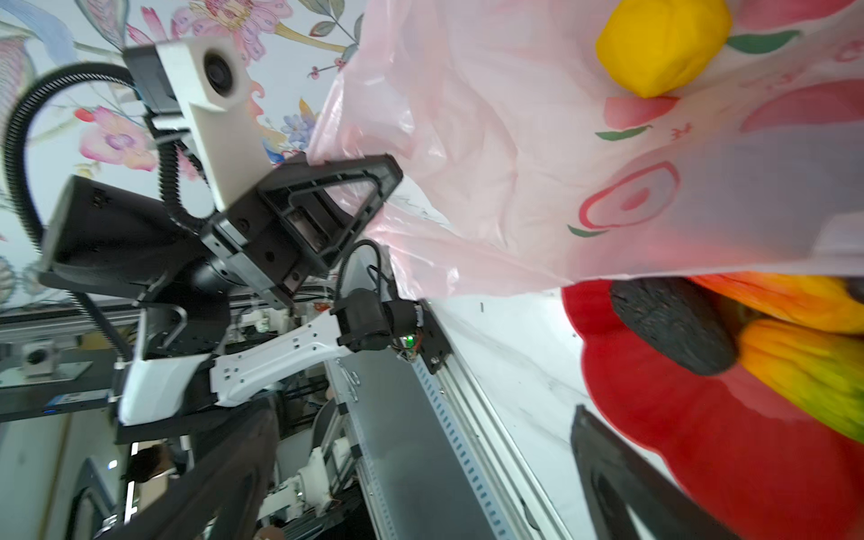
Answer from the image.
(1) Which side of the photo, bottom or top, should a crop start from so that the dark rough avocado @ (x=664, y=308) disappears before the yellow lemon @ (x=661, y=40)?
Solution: bottom
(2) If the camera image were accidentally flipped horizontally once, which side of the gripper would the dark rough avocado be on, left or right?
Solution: left
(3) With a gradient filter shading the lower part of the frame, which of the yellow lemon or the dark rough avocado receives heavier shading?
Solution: the dark rough avocado
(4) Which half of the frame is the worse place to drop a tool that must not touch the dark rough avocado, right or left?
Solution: right
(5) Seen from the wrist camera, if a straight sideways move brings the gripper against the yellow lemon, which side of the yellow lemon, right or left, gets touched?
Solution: left
